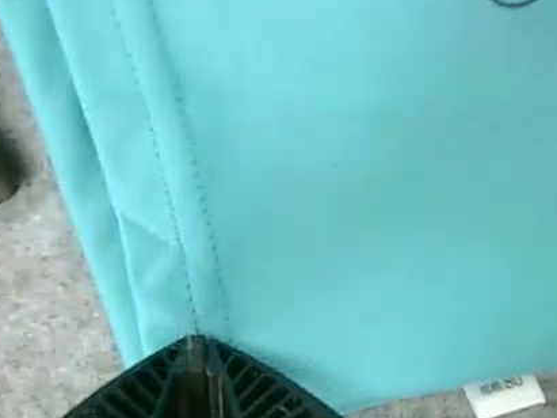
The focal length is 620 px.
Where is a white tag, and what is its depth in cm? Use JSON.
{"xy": [502, 398], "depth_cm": 14.1}
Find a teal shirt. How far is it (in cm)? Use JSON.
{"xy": [359, 164], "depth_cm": 11.5}
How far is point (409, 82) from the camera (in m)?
0.110
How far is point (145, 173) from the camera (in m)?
0.115
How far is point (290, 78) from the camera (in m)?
0.110
